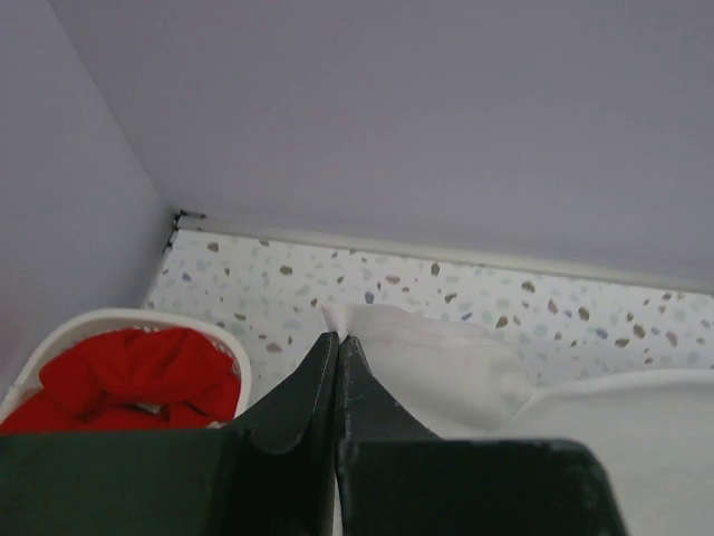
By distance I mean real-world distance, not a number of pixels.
the spot at (x=106, y=112) / the spot at (x=141, y=404) distance ... 0.345 m
sensor-to-spot at (x=581, y=410) distance ... 0.460 m
distance from the spot at (x=68, y=198) to the spot at (x=224, y=374) ... 0.263 m
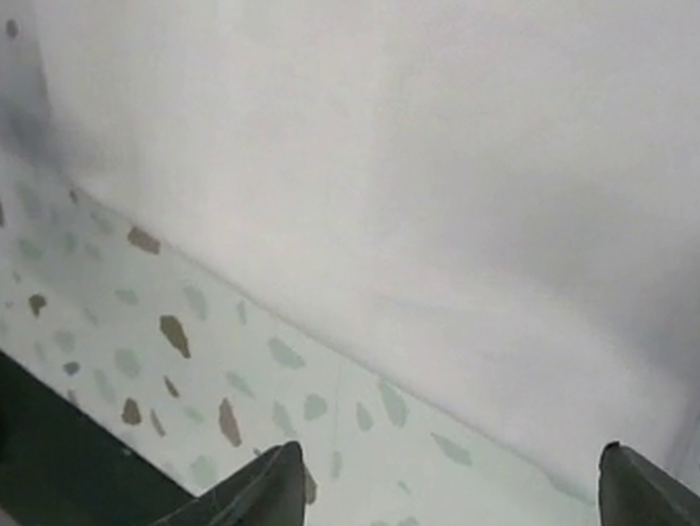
the spot at (x=255, y=42) / the spot at (x=543, y=15) distance ... 0.095 m
sensor-to-spot at (x=392, y=272) distance ... 0.234 m
distance from the spot at (x=181, y=479) to the spot at (x=357, y=71) ... 0.217 m
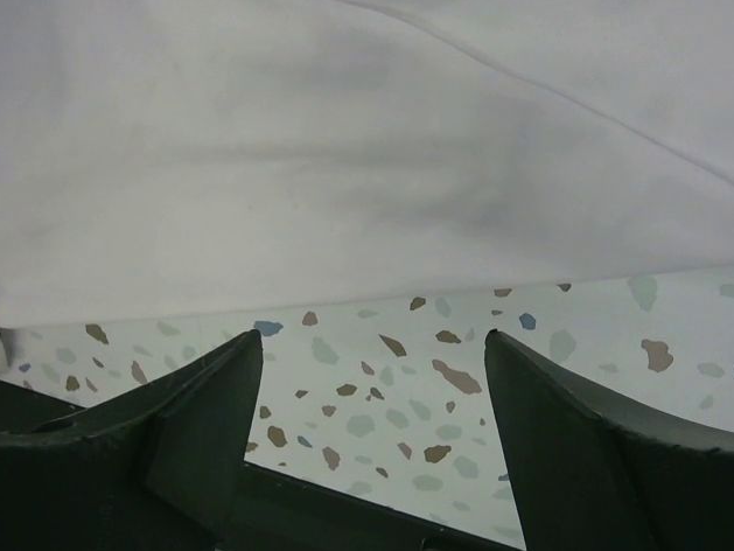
the spot at (x=91, y=89) / the spot at (x=685, y=361) distance ... 0.328 m
sensor-to-spot at (x=169, y=426) distance ... 0.082 m
distance from the spot at (x=169, y=426) to the spot at (x=521, y=255) ... 0.174 m
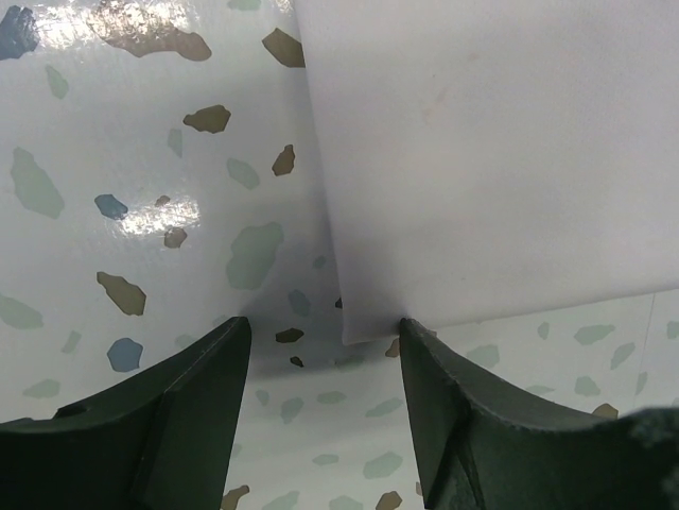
the spot at (x=332, y=225) / the spot at (x=209, y=97) distance ... 0.054 m
sensor-to-spot at (x=143, y=459) distance ... 0.069 m
distance from the spot at (x=80, y=22) to the spot at (x=251, y=63) ... 0.045 m
